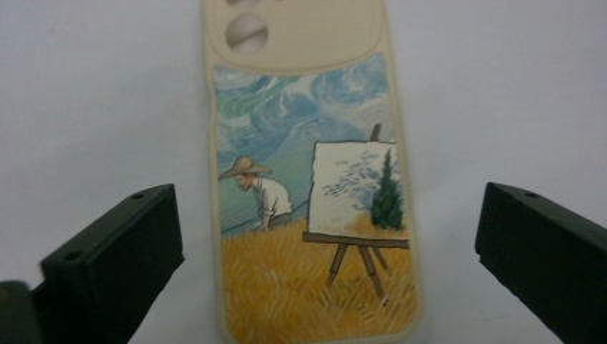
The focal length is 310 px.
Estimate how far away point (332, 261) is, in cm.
12.0
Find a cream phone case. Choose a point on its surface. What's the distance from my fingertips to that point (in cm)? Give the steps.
Where the fingertips would meet: pixel (330, 192), depth ≈ 11.4 cm
Cream phone case: pixel (319, 283), depth ≈ 11.9 cm
Ahead = object depth − fingertip depth = 11.9 − 11.4 = 0.5 cm
Right of the fingertips ≈ -0.3 cm
Down from the fingertips ≈ 3.5 cm
Distance = √(ahead² + right² + down²) = √(0.5² + (-0.3)² + 3.5²) = 3.5 cm
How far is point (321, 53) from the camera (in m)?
0.136
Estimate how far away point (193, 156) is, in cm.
13.5
